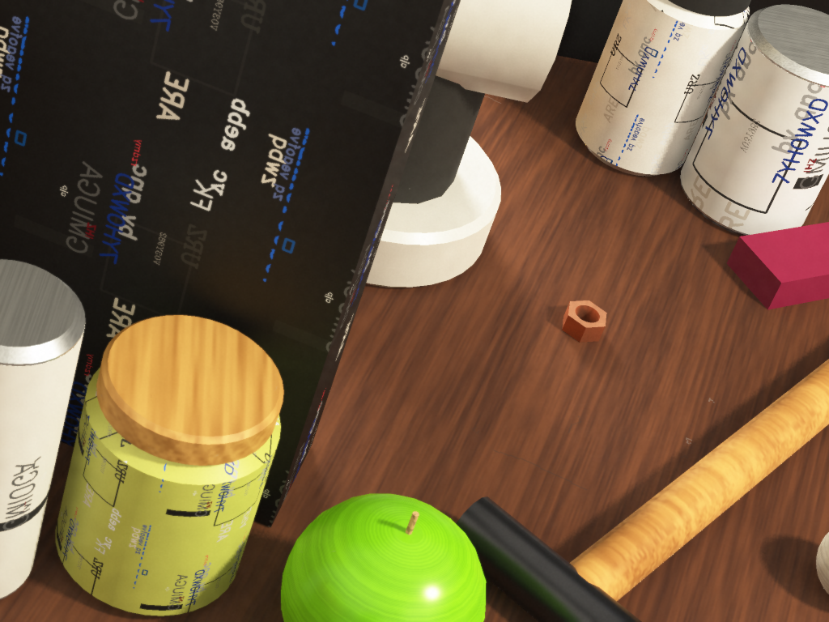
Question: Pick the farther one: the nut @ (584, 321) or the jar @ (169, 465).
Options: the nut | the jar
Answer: the nut

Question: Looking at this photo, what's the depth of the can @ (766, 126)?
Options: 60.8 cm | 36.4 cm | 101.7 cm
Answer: 101.7 cm

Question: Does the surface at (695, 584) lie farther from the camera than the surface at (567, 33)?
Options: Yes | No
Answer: No

